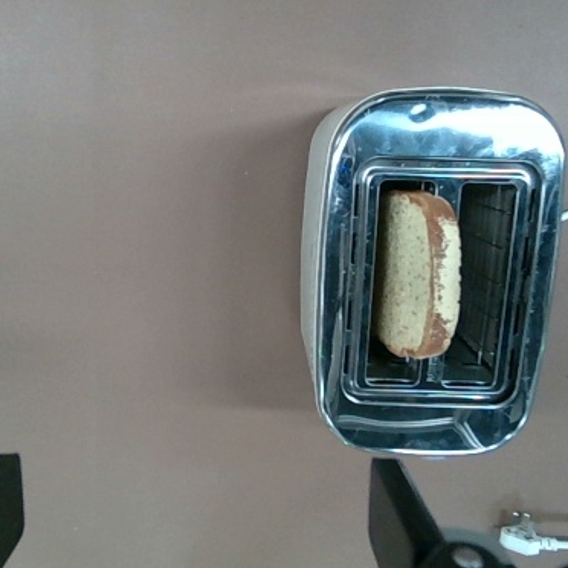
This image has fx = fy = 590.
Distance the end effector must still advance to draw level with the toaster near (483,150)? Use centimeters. 21.3 cm.
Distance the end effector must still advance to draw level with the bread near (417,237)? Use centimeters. 19.8 cm.
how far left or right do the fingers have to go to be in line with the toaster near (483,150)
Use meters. Right 0.163 m.
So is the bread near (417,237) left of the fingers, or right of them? Right.
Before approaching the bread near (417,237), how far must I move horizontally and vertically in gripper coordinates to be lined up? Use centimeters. Right 11.9 cm and up 4.8 cm.
